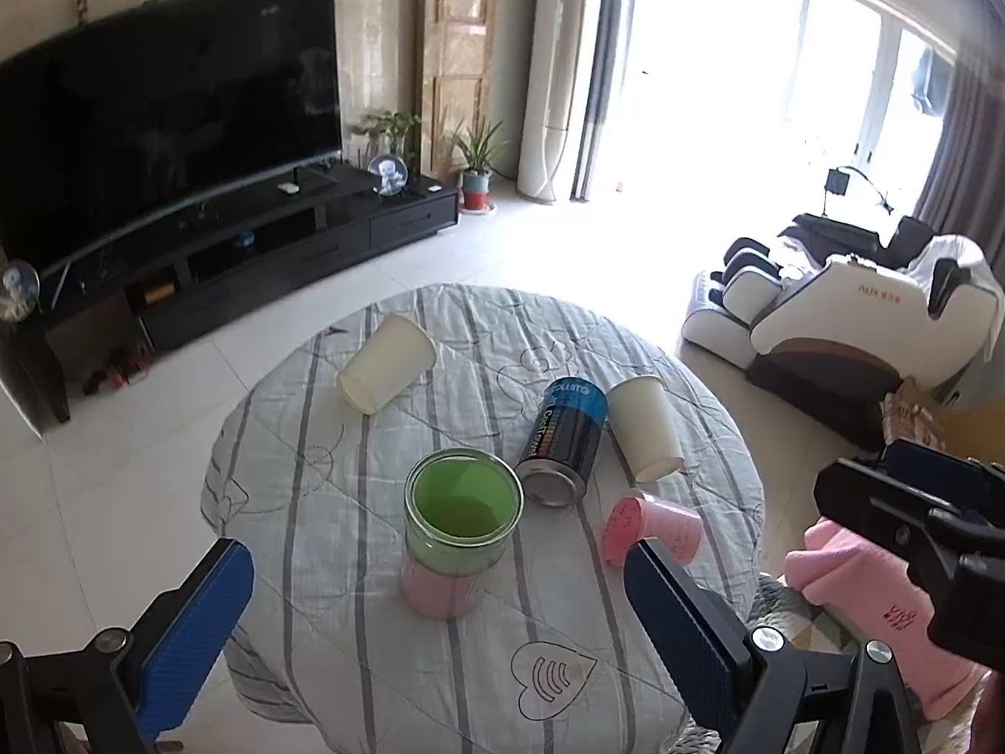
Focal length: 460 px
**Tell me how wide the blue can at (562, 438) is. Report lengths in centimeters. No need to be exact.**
6cm

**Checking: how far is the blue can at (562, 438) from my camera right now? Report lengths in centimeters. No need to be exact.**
39cm

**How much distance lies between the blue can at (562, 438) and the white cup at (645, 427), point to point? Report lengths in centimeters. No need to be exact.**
9cm

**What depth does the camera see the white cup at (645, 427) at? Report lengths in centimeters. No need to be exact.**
41cm

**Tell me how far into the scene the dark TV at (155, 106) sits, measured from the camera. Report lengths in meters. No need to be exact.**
1.12m

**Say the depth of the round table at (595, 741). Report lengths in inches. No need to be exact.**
10in

